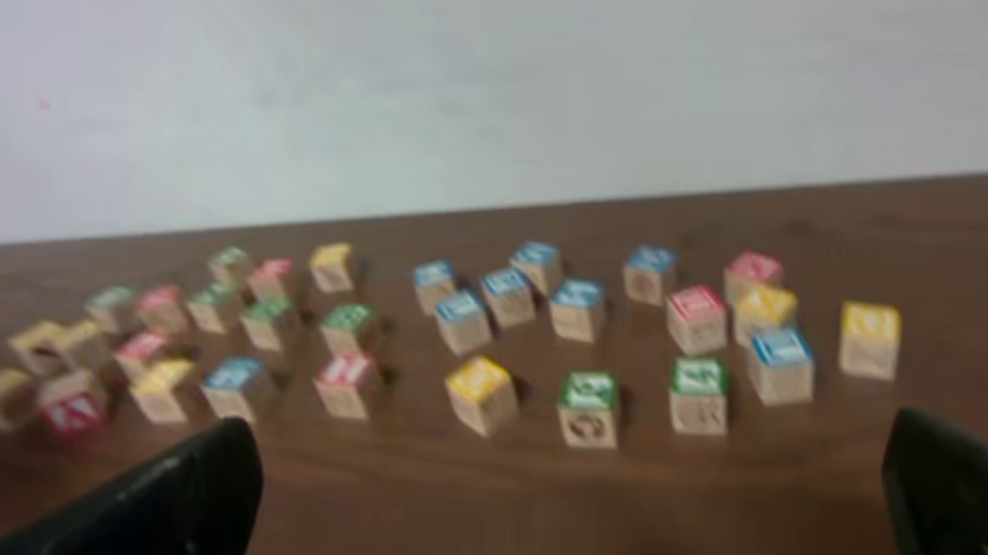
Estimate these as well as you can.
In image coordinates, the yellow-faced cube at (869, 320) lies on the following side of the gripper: right.
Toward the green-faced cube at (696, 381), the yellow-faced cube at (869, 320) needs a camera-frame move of 4 inches to the left, 1 inch down and 1 inch back.
